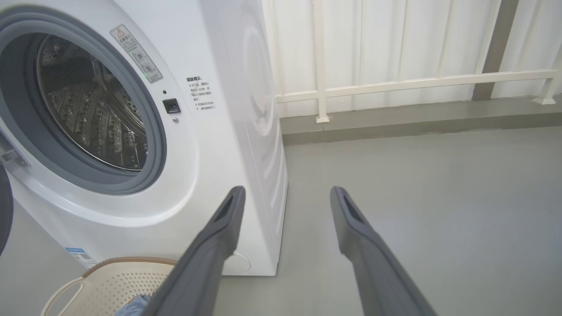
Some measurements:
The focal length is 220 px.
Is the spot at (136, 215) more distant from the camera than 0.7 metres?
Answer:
no
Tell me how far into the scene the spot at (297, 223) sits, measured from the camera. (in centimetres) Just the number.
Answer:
67.3
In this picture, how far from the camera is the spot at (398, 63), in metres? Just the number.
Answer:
0.971
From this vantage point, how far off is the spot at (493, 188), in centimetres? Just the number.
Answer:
64.8
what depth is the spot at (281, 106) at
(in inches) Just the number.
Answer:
44.5
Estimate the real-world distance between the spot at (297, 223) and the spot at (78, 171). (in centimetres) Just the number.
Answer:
57.1
